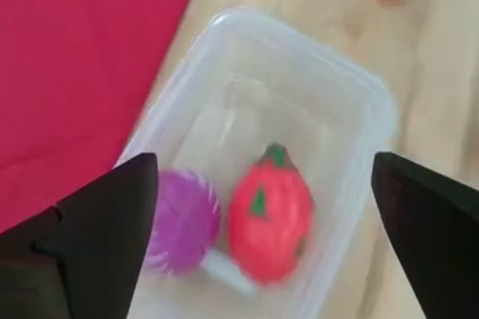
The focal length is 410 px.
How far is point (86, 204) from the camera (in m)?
0.075
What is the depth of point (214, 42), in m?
0.289
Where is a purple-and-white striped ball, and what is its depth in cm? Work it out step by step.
Pixel: (187, 206)
Opposite edges: (177, 274), (194, 173)
Apparent span = √((194 - 177)² + (274 - 173)²) = 102 px
Actual span ≈ 5.3 cm
Depth = focal length · actual span / apparent span = 410 · 5.3 / 102 = 21.3 cm
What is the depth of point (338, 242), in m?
0.259
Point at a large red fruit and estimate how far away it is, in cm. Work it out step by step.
Pixel: (271, 208)
Opposite edges: (244, 272), (296, 168)
Apparent span = √((296 - 244)² + (272 - 168)²) = 116 px
Actual span ≈ 6.2 cm
Depth = focal length · actual span / apparent span = 410 · 6.2 / 116 = 21.9 cm
